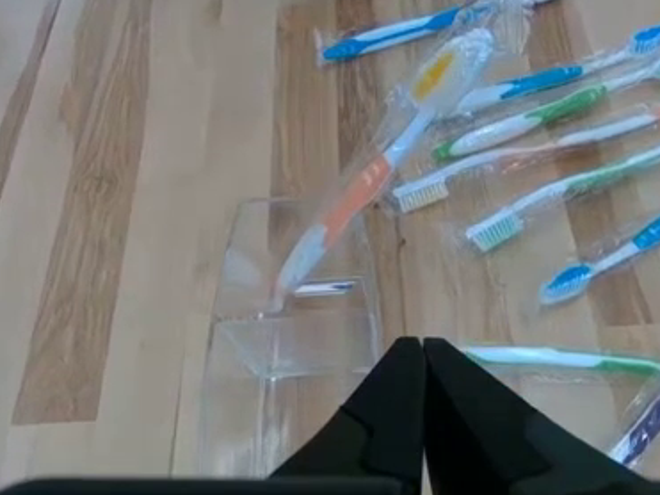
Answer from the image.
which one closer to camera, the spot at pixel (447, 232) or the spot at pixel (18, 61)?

the spot at pixel (447, 232)

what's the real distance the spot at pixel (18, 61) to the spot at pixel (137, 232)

192mm

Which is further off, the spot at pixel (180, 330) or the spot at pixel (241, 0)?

the spot at pixel (241, 0)

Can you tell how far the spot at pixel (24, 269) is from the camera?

349mm

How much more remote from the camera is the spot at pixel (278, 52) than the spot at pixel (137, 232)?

59mm

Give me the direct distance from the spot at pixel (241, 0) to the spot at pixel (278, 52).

66mm

